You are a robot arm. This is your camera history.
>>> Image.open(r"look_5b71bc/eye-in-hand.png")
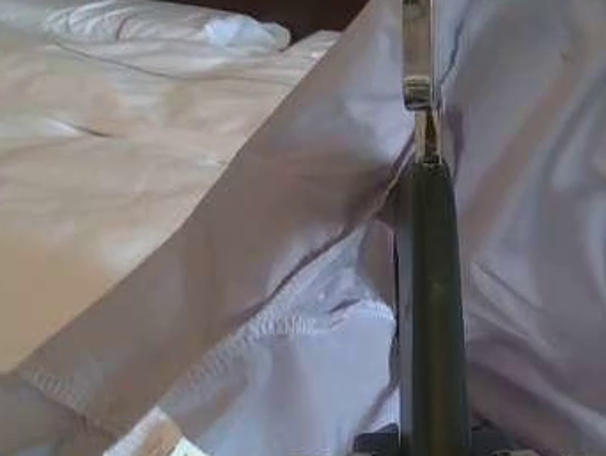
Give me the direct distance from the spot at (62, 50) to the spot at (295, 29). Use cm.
~90.9 centimeters

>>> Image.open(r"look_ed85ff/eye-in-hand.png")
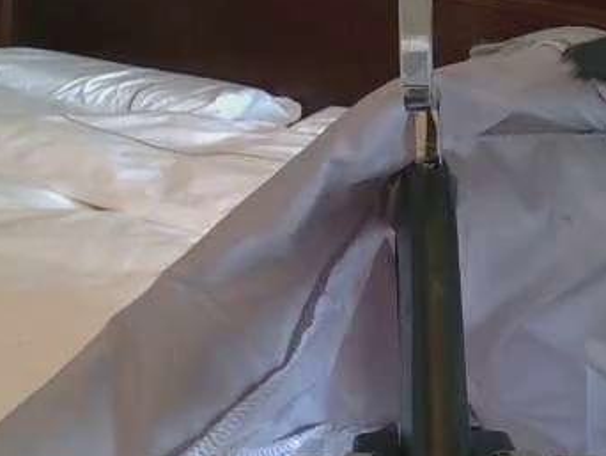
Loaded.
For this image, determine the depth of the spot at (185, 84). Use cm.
~175.9 centimeters

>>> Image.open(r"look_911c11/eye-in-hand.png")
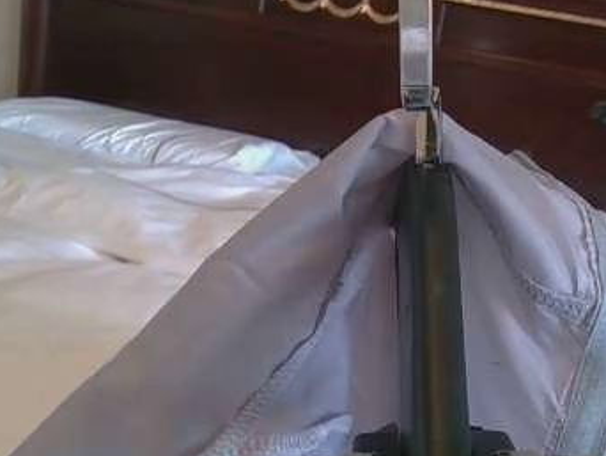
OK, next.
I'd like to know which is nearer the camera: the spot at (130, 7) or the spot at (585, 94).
the spot at (585, 94)

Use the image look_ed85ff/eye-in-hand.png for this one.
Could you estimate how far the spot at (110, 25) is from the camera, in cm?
~204.8 centimeters

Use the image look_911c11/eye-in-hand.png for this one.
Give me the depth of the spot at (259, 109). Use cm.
~197.5 centimeters

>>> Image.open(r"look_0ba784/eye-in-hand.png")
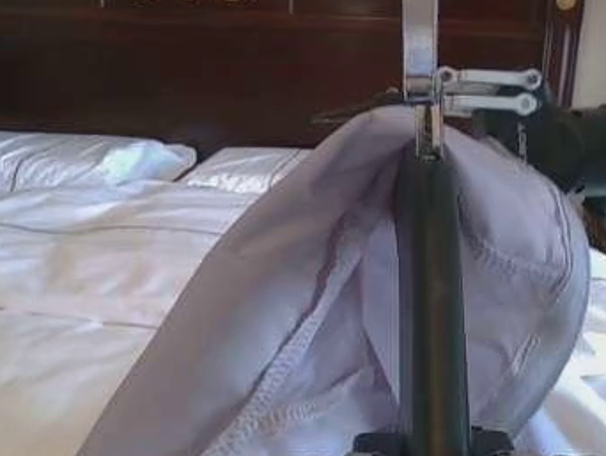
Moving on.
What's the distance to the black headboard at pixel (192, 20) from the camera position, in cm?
~183.2 centimeters

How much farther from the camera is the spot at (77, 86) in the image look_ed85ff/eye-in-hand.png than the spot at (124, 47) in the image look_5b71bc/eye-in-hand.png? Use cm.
52.7 centimeters

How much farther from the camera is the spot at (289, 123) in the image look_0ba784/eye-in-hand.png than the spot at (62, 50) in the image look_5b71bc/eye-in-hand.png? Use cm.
75.2 centimeters

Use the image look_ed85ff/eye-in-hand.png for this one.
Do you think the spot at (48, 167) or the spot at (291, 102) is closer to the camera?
the spot at (48, 167)

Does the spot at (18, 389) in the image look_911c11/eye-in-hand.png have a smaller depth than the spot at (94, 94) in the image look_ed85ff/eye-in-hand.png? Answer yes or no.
yes

